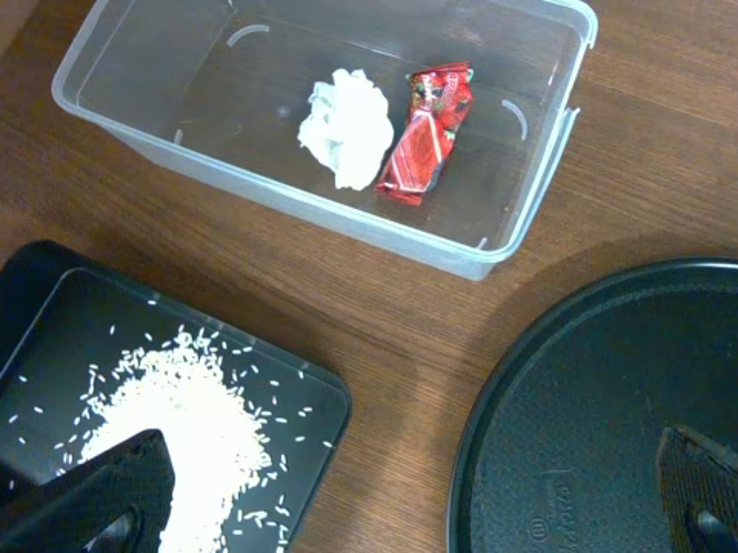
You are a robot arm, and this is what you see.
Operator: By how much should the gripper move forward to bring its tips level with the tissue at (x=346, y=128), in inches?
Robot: 12.1
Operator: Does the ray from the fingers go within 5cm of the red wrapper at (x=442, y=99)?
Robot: Yes.
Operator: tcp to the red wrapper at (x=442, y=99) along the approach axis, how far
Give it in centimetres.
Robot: 33.2
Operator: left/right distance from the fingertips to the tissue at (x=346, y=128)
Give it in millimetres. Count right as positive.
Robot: -52
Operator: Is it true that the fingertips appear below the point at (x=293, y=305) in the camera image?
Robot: Yes.
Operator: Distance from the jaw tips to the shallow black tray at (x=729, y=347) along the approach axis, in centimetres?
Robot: 22.4
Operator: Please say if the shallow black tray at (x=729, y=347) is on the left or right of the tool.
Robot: right
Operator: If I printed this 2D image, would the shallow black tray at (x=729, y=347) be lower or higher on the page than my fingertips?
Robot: Higher.
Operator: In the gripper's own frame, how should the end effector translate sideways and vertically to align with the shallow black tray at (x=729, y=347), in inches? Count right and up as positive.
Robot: (8.7, -5.0)
